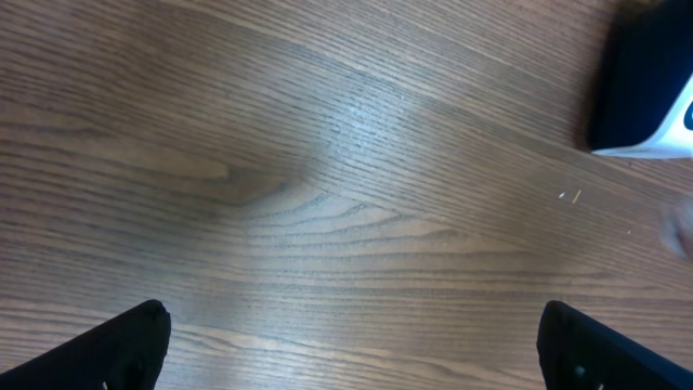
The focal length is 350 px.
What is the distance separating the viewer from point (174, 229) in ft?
0.79

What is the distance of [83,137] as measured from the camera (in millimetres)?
215

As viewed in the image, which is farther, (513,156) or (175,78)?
(513,156)

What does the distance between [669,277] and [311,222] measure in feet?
1.30

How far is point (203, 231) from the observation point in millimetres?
246

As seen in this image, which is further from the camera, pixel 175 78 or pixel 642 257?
pixel 642 257

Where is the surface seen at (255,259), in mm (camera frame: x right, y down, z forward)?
(-68, 47, 259)

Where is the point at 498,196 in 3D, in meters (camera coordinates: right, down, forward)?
(0.128, 0.001, 0.298)

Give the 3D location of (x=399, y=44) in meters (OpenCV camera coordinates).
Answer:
(0.036, -0.107, 0.248)

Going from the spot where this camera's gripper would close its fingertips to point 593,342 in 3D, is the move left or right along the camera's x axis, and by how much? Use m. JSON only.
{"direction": "right", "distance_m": 0.053}

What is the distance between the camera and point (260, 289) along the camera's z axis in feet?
0.87

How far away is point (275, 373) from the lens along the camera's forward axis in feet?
0.94

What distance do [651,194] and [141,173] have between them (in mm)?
445

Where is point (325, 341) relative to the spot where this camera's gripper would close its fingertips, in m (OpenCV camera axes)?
(-0.018, 0.087, 0.195)

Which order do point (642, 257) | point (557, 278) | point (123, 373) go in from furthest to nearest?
point (642, 257), point (557, 278), point (123, 373)

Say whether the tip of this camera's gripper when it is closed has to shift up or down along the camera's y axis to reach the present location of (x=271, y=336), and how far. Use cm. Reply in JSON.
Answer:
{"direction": "down", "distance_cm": 7.7}

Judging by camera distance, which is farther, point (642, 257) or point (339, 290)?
point (642, 257)

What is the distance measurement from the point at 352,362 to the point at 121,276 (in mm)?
192

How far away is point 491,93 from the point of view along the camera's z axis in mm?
274

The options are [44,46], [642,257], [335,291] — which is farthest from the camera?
[642,257]

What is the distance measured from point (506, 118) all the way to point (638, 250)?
0.22m

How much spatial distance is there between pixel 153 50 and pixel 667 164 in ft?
1.47

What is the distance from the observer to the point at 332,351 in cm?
29.4

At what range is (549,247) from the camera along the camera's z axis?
1.063ft

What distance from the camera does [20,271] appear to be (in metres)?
0.22

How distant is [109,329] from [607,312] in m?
0.44

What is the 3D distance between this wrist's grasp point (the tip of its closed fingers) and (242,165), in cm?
17.2
